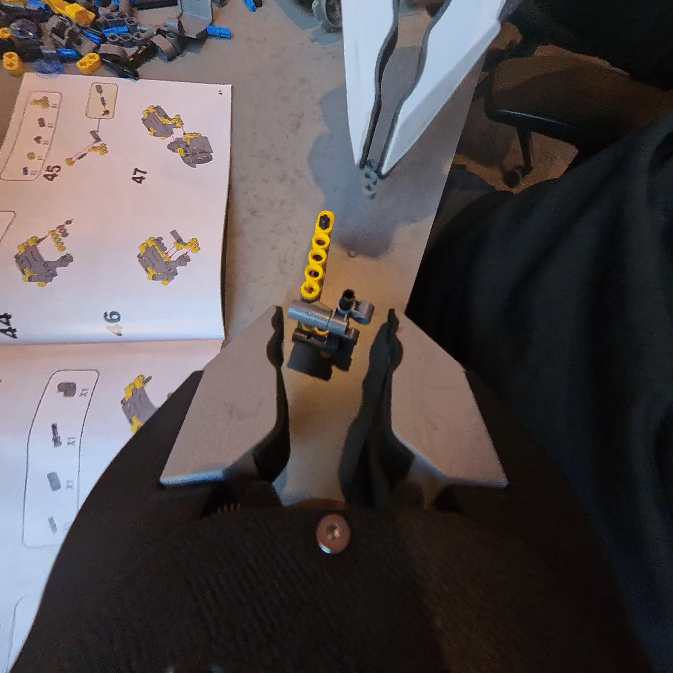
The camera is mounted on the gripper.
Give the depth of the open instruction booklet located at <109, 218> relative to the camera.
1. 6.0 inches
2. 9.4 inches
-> 1. 6.0 inches
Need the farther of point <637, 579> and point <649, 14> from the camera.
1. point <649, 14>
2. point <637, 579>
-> 1. point <649, 14>
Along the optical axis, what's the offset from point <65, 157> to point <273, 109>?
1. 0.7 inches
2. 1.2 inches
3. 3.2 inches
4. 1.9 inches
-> 2. 1.2 inches
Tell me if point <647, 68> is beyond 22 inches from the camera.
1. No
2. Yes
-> 1. No
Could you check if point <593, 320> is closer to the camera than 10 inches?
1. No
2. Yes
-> 2. Yes
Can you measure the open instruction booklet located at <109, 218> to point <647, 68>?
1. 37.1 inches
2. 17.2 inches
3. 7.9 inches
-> 2. 17.2 inches
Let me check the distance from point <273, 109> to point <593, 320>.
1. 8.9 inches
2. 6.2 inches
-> 1. 8.9 inches
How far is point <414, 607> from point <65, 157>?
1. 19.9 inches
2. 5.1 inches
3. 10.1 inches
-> 3. 10.1 inches
